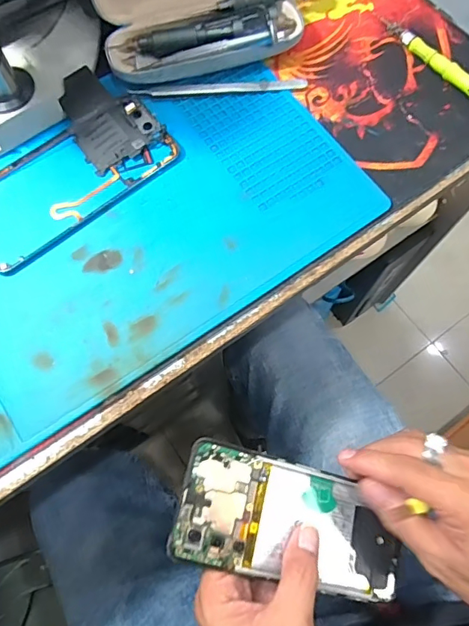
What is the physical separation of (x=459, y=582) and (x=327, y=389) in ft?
0.700

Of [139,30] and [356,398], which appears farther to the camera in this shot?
[356,398]

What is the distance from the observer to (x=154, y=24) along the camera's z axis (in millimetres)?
385

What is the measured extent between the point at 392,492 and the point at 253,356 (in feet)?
0.801

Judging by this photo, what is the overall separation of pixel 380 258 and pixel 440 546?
532 millimetres

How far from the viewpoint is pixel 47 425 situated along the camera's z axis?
298 mm

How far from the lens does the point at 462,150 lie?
364 mm

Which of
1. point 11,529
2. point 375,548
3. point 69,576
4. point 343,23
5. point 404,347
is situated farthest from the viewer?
point 404,347

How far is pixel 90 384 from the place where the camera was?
0.995 feet

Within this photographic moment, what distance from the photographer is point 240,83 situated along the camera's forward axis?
0.382 metres

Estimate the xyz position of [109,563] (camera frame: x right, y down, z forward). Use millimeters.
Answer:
(-124, 247, 459)

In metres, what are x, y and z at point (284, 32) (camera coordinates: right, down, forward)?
(0.041, -0.229, 0.378)

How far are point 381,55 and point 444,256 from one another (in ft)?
2.673

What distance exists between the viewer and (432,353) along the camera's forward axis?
104.4cm

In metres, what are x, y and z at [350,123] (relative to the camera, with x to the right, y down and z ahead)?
(0.093, -0.153, 0.374)

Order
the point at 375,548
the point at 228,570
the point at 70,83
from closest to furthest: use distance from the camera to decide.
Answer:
the point at 228,570 < the point at 375,548 < the point at 70,83

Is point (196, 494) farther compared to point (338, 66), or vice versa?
point (338, 66)

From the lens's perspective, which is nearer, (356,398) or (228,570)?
(228,570)

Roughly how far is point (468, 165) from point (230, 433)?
0.783 metres

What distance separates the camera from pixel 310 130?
1.214 feet

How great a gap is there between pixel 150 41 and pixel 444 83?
0.790 feet

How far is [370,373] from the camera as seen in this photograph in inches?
41.13

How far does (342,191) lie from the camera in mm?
353
